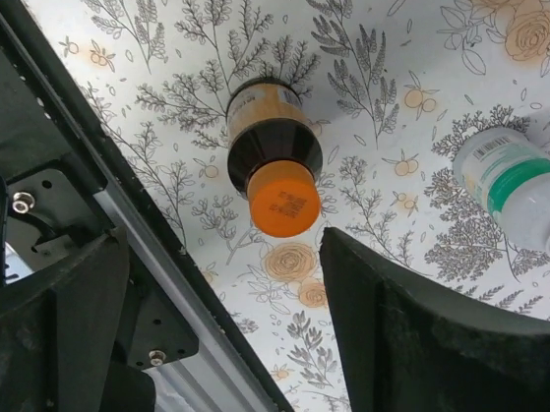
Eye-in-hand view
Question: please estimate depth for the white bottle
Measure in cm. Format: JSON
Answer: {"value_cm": 20.7}

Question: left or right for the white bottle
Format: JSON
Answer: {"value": "right"}

